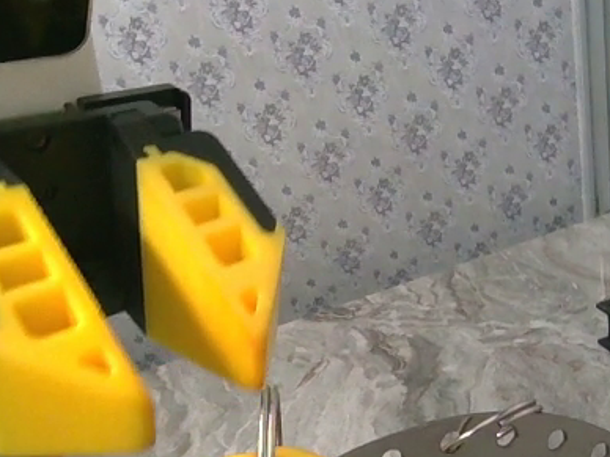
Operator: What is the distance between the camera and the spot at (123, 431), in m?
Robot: It's about 0.114 meters away.
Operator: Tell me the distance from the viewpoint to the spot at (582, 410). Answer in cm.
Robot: Roughly 51.2 centimeters from the viewpoint.
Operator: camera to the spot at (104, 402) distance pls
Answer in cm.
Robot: The camera is 11.1 centimeters from the spot at (104, 402).
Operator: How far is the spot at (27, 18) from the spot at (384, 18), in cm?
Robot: approx 62.5 centimeters
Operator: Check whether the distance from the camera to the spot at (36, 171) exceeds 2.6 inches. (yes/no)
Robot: Yes
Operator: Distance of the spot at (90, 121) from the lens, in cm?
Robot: The depth is 16.3 centimeters.
